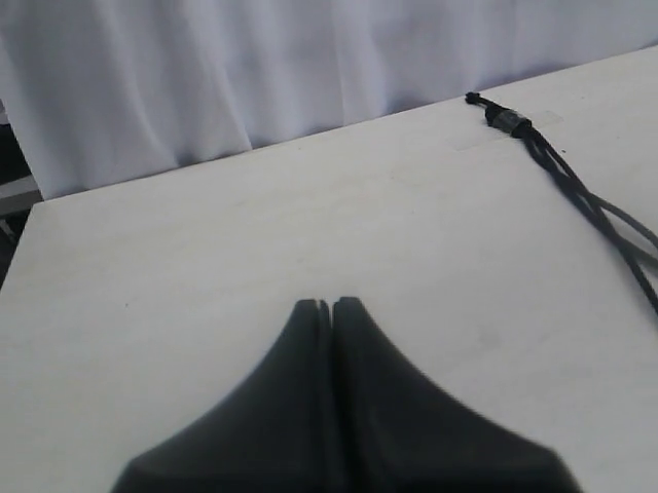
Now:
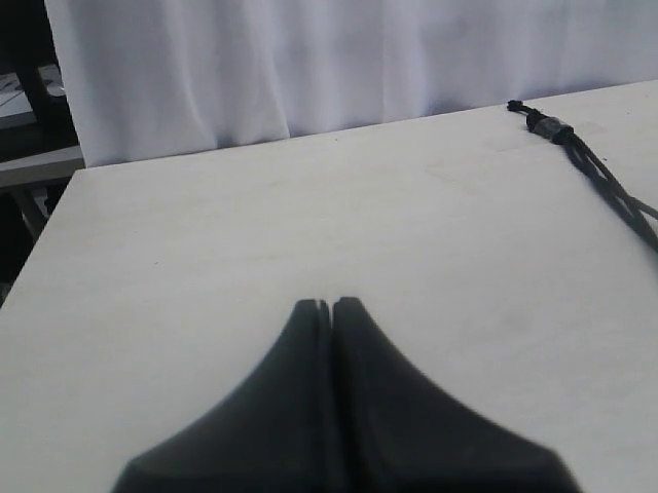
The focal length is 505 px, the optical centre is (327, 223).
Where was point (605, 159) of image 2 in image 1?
[563, 152]
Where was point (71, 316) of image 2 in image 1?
[44, 373]
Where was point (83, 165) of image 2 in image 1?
[41, 198]
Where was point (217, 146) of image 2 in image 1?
[178, 165]
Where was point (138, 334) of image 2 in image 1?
[115, 387]
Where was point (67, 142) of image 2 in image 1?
[18, 173]
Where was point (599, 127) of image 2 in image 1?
[557, 116]
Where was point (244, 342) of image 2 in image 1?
[223, 386]
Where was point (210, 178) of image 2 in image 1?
[173, 202]
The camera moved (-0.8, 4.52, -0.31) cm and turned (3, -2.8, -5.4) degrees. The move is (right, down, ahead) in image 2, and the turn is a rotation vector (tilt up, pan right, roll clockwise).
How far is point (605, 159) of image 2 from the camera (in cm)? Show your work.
In image 1: (563, 152)
Lens distortion: small
Corrected for the turn = (563, 152) rotated by (-3, 2.8, 5.4) degrees = (597, 201)
Disparity in y = 201 − 159 = 42 px
Pixels from centre = 201 − 223 = -22 px
Depth = (focal length × move down − pixels from centre × move ahead) ÷ disparity = (505 × 4.52 − (-22) × (-0.31)) ÷ 42 = (2282.6 − 6.82) ÷ 42 = 2275.78 ÷ 42 = 54.2 cm
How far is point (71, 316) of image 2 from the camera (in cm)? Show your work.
In image 1: (44, 373)
Lens distortion: small
Corrected for the turn = (44, 373) rotated by (-3, 2.8, 5.4) degrees = (58, 372)
Disparity in y = 372 − 316 = 56 px
Pixels from centre = 372 − 223 = 149 px
Depth = (focal length × move down − pixels from centre × move ahead) ÷ disparity = (505 × 4.52 − 149 × (-0.31)) ÷ 56 = (2282.6 − (-46.19)) ÷ 56 = 2328.79 ÷ 56 = 41.6 cm
